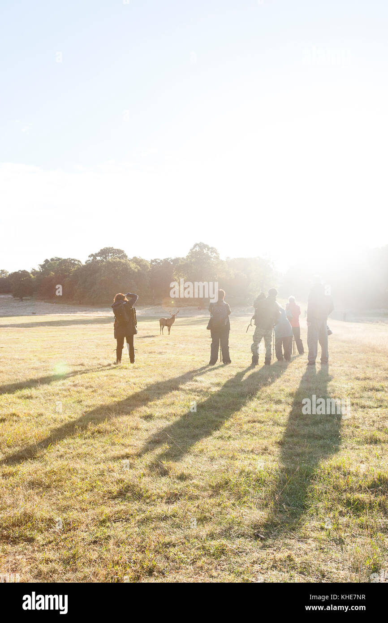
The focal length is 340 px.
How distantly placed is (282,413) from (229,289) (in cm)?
6372

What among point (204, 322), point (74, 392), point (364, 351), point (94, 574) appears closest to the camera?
point (94, 574)

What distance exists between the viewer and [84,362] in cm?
1230

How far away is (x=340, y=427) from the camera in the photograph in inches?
244

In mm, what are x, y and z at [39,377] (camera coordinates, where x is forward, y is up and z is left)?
(9953, -1926, 4497)

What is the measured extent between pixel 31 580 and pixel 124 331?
8.99m

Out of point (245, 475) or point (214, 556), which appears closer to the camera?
point (214, 556)

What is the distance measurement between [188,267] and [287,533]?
209ft

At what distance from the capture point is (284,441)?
5.57 meters

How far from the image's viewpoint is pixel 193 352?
15359 mm

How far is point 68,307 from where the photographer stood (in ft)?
233

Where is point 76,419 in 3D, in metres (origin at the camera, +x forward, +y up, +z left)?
(6.45, -2.04, 2.21)

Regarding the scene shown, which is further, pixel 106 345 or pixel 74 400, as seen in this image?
pixel 106 345

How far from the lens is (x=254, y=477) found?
14.3ft

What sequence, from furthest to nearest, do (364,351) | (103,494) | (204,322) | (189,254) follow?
1. (189,254)
2. (204,322)
3. (364,351)
4. (103,494)

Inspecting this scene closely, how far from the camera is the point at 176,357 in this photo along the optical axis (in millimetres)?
13531

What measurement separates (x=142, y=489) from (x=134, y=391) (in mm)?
4522

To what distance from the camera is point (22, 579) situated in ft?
9.23

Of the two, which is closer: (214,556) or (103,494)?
(214,556)

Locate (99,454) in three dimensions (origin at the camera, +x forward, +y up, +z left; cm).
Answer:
(504, -211, 140)

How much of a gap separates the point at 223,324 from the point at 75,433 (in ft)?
23.1

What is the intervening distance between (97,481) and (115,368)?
7232 millimetres

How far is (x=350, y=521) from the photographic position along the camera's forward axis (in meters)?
3.46
